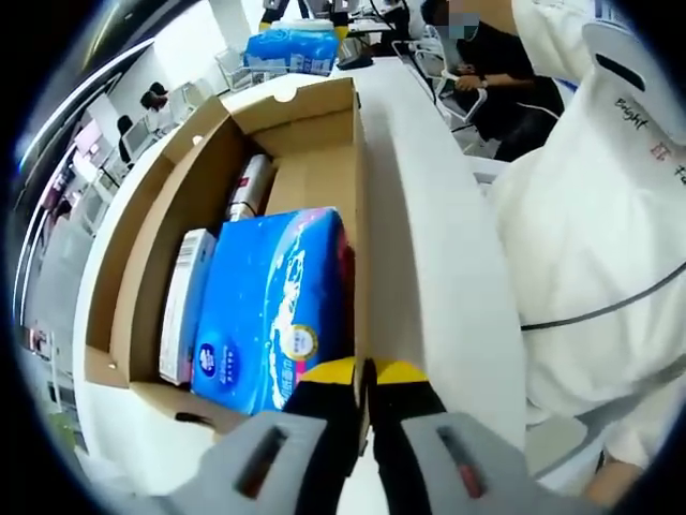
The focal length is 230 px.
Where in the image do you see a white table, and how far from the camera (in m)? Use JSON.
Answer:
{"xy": [429, 236], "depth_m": 0.193}

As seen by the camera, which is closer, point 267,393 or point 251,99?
point 267,393

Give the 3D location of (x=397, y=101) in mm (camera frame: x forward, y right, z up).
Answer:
(318, 69, 276)

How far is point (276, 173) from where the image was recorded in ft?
0.869

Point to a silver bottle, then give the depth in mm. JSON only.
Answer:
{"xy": [250, 185], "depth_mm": 223}

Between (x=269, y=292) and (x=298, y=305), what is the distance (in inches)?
0.84

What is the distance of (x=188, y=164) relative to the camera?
0.174 m

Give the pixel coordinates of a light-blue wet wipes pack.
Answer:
(292, 48)

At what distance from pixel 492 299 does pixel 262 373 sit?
0.175 metres

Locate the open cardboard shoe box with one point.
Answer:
(161,214)

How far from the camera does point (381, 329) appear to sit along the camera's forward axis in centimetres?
16.3

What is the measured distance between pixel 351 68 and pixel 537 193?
55.5 centimetres

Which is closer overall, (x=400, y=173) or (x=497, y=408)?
(x=497, y=408)

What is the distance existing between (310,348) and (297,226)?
79mm

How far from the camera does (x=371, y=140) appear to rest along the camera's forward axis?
0.269 m

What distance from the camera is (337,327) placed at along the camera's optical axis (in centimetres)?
13.7

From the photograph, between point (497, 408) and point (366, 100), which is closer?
point (497, 408)

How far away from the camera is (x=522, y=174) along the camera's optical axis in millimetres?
211

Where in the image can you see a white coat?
(600, 214)

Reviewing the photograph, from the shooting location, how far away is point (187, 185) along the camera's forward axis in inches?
6.26

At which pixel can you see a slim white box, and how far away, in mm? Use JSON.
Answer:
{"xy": [185, 300], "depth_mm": 130}

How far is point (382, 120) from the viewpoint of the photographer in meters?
0.289

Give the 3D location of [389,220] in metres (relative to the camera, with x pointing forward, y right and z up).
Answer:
(0.206, 0.030, 0.037)
